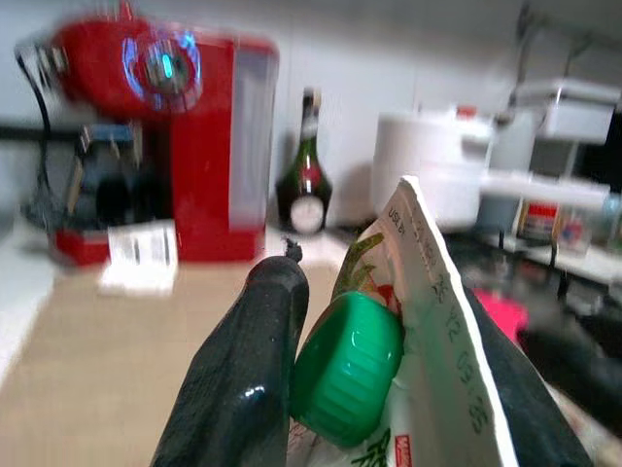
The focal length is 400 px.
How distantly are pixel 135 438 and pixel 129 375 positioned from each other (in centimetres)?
6.3

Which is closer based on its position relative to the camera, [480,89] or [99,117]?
[99,117]

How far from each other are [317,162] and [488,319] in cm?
59.9

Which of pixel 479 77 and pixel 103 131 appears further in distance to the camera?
pixel 479 77

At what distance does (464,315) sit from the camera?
6.3 centimetres

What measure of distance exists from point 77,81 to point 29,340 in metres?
0.249

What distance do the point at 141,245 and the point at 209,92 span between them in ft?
0.613

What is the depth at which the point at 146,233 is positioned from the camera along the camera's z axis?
44.5cm

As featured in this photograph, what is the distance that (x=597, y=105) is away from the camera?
88.8cm

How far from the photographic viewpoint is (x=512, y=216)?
2.531 feet

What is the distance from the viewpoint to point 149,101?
0.416 meters

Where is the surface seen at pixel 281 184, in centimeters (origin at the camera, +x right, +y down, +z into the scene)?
(-5.2, -8.3, 64.9)

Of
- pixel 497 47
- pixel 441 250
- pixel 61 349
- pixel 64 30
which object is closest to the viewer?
pixel 441 250

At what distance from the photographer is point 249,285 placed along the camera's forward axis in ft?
0.271

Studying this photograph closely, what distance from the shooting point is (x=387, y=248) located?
96 millimetres

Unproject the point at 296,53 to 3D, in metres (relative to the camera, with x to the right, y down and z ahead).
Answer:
(-0.029, -0.318, 0.686)

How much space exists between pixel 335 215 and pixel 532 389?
2.379ft

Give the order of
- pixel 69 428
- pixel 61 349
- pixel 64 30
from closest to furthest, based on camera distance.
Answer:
pixel 69 428 < pixel 61 349 < pixel 64 30

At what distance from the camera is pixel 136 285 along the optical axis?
16.10 inches

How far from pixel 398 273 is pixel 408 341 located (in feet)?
0.051

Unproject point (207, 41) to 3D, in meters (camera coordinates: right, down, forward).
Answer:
(-0.114, -0.210, 0.425)

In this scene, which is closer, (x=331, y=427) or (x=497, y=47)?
(x=331, y=427)

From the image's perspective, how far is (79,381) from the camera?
26.7 cm
